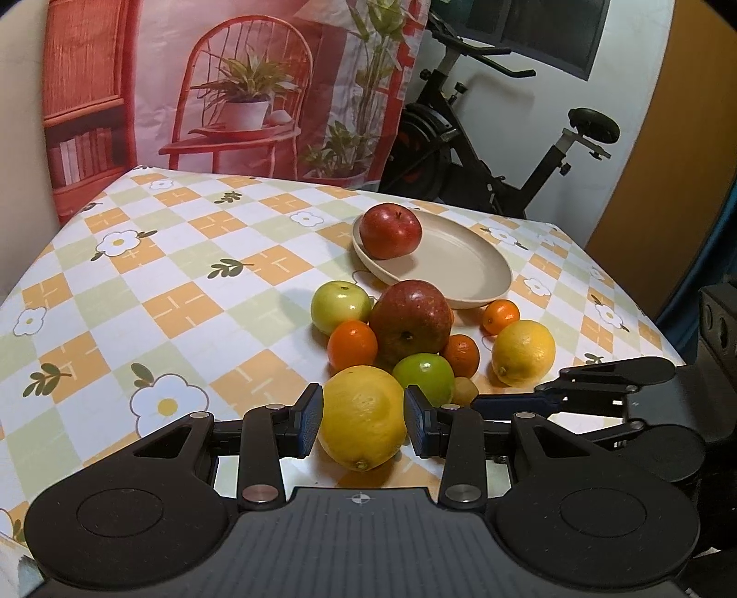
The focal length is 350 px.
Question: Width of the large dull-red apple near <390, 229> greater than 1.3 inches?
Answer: Yes

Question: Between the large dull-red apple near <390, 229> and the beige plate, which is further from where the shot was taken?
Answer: The beige plate

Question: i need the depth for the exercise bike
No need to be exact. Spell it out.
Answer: Fifty-five inches

